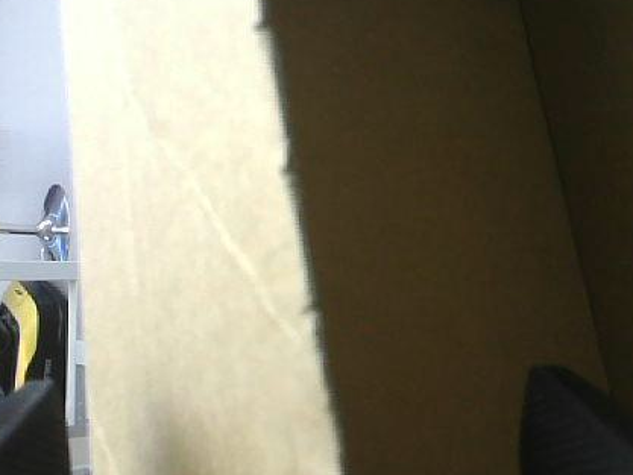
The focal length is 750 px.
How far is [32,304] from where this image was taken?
10.540 feet

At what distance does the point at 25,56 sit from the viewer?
368.9cm

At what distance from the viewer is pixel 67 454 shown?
11.8 centimetres

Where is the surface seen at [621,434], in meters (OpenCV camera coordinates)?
(0.037, 0.024, 0.095)

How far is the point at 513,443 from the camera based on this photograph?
12.7cm

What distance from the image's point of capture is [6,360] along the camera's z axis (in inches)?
135.39

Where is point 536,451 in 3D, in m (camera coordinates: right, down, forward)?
(0.033, 0.032, 0.114)

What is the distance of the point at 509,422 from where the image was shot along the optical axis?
12.9 centimetres

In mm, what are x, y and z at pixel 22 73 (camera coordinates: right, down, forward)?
(-1469, -820, 3701)

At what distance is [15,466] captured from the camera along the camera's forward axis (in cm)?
9.8

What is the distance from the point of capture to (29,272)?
1757mm

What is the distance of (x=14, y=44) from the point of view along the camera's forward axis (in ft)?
12.555
